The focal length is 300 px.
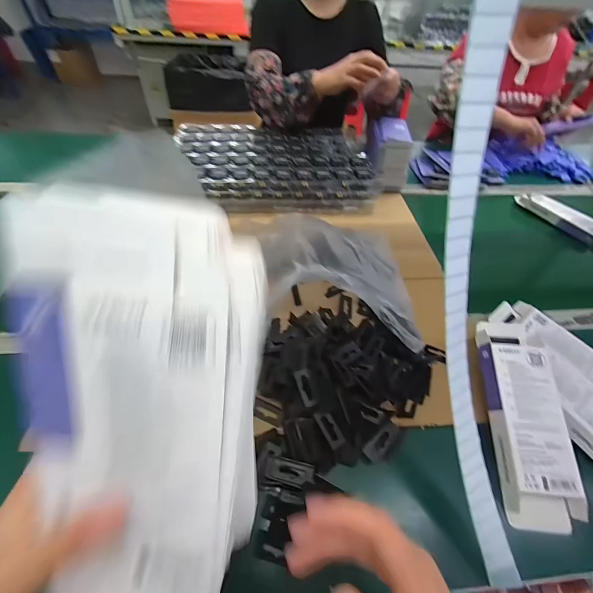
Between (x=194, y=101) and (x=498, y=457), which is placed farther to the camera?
(x=194, y=101)

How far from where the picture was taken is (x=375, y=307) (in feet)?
1.359

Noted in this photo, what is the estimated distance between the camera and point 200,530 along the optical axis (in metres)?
0.175

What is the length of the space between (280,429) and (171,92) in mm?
2364

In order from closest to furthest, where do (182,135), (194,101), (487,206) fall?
(182,135)
(487,206)
(194,101)

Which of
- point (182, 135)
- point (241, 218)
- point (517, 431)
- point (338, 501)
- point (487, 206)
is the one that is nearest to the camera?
point (338, 501)

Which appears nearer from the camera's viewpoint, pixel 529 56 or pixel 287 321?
pixel 287 321

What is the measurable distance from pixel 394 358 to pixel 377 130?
60.8 cm

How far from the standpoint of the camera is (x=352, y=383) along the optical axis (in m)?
0.389

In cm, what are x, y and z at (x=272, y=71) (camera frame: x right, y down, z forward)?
(-6.6, -61.3, 80.6)

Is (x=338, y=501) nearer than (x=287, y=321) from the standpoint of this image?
Yes

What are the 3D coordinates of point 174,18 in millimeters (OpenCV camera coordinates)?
(-838, -1918, 2038)

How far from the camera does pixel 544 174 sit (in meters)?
0.909

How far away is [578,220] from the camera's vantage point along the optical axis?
0.728 m

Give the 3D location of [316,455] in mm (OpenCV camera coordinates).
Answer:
(24, 192, 358)

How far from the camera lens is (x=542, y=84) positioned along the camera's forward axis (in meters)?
0.968

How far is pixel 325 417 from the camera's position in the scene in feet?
1.205

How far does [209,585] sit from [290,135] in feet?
2.932

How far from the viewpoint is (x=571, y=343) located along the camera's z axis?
453 millimetres

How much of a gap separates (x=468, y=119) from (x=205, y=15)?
8.653 feet

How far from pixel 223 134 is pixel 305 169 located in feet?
0.989

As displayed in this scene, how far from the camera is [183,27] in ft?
6.811

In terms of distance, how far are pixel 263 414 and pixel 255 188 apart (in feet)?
1.573
